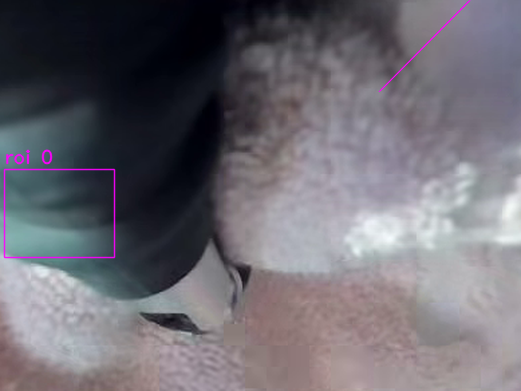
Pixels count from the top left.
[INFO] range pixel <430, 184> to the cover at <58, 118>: 0.07 m
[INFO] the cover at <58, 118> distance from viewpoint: 0.04 m
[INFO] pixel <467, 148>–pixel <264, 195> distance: 0.04 m
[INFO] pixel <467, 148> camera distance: 0.09 m
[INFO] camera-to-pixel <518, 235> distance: 0.11 m
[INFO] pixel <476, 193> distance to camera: 0.10 m
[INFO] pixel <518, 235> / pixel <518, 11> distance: 0.06 m
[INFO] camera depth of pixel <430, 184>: 0.09 m
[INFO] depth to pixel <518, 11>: 0.09 m
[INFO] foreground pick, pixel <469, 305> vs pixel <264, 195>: pixel <264, 195>
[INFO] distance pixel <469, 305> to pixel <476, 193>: 0.05 m
